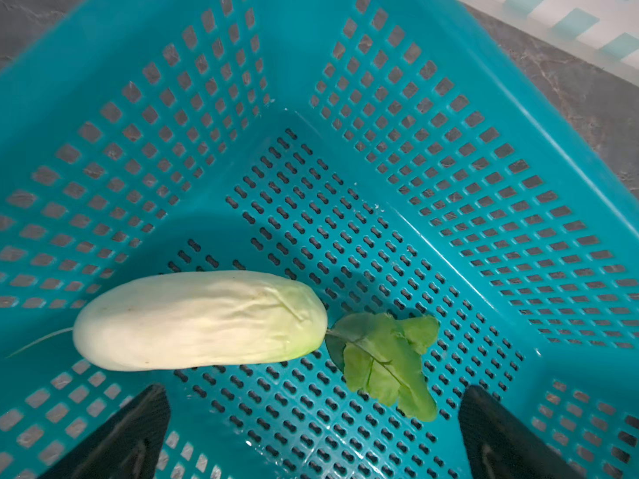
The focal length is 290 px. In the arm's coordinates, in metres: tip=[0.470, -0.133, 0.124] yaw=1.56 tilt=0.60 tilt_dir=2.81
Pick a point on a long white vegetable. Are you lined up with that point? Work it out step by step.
Long white vegetable: at (176, 320)
Going straight down, the gripper lands at: (283, 351)
Gap right in the image ≈ -0.052 m
Gap up in the image ≈ 0.018 m
Image right, in the arm's axes = (cos(yaw), sin(yaw)) = (cos(1.56), sin(1.56)) = (0.011, 1.000)
Image up, in the arm's axes = (-sin(yaw), cos(yaw)) = (-1.000, 0.011)
Move = gap right × image right + gap up × image up = -0.052 × (0.011, 1.000) + 0.018 × (-1.000, 0.011) = (-0.019, -0.052) m
Target = tip + move = (0.470, -0.133) + (-0.019, -0.052) = (0.451, -0.185) m
Distance to move = √((-0.019)² + (-0.052)²) = 0.055 m
Lined up (within 0.02 m)? 0.055 ≥ 0.02, so no
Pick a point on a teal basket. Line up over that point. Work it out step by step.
Teal basket: at (313, 133)
Going straight down, the gripper lands at: (283, 351)
Gap right in the image ≈ 0.028 m
Gap up in the image ≈ 0.134 m
Image right, in the arm's axes = (cos(yaw), sin(yaw)) = (cos(1.56), sin(1.56)) = (0.011, 1.000)
Image up, in the arm's axes = (-sin(yaw), cos(yaw)) = (-1.000, 0.011)
Move = gap right × image right + gap up × image up = 0.028 × (0.011, 1.000) + 0.134 × (-1.000, 0.011) = (-0.134, 0.029) m
Target = tip + move = (0.470, -0.133) + (-0.134, 0.029) = (0.336, -0.104) m
Distance to move = √((-0.134)² + 0.029²) = 0.137 m
Lined up before the move (within 0.02 m)? 0.137 ≥ 0.02, so no
